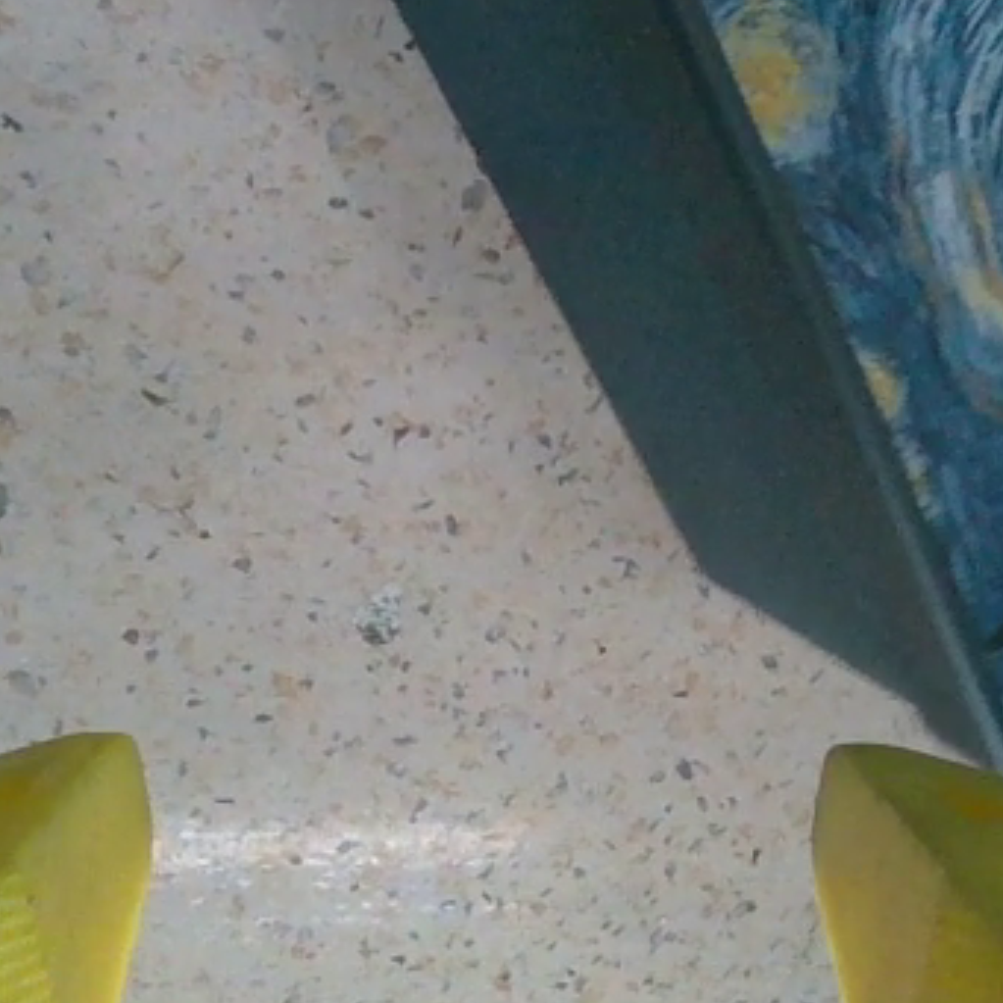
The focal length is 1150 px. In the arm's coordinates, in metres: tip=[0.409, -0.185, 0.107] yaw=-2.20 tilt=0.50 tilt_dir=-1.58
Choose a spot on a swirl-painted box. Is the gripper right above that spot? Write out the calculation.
Swirl-painted box: at (910, 42)
Where the gripper would land: (234, 499)
Gap right in the picture ≈ 0.055 m
Gap up in the picture ≈ 0.064 m
Picture right, in the arm's axes = (cos(yaw), sin(yaw)) = (cos(-2.20), sin(-2.20)) = (-0.589, -0.808)
Picture up, in the arm's axes = (-sin(yaw), cos(yaw)) = (0.808, -0.589)
Move = gap right × picture right + gap up × picture up = 0.055 × (-0.589, -0.808) + 0.064 × (0.808, -0.589) = (0.019, -0.082) m
New position = tip + move = (0.409, -0.185) + (0.019, -0.082) = (0.428, -0.267) m
Distance to move = √(0.019² + (-0.082)²) = 0.084 m
Lined up (within 0.02 m)? 0.084 ≥ 0.02, so no
